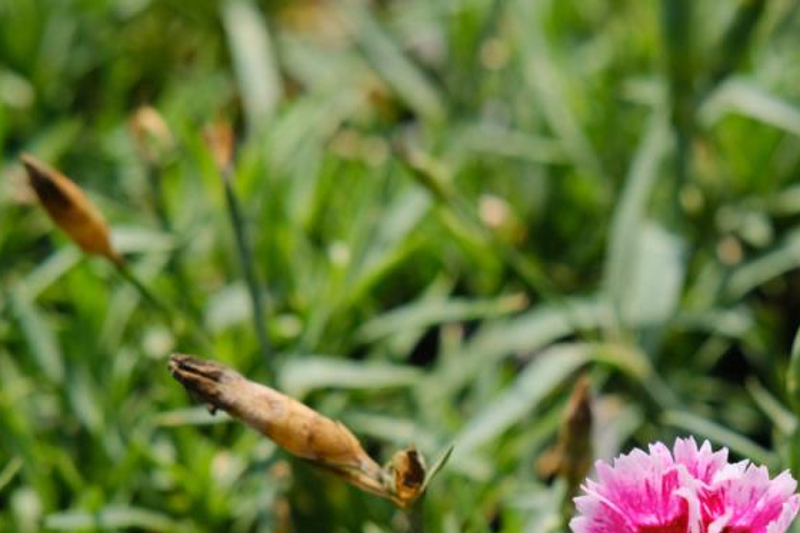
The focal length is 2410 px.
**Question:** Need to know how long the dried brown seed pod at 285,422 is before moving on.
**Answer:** Around 1.5 in.

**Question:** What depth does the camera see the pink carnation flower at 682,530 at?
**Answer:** Around 12.1 in.

